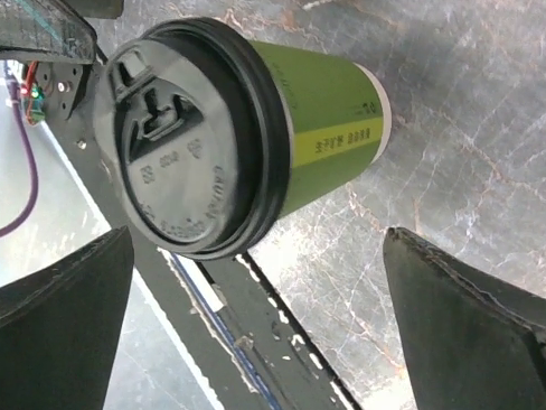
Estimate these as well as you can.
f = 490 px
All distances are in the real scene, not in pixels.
- point [439, 39] to point [338, 141] dist: 7.6 centimetres
- real distance point [508, 26] to point [36, 99]: 41.9 centimetres
- estimated depth of point [508, 26]: 19.7 centimetres
- point [544, 113]–point [518, 211] distance: 4.3 centimetres
- farther-by point [36, 99] vs point [518, 211]: 24.6 centimetres
- measured depth of point [544, 113]: 19.7 centimetres
- sensor-to-point [338, 141] distance: 18.7 centimetres
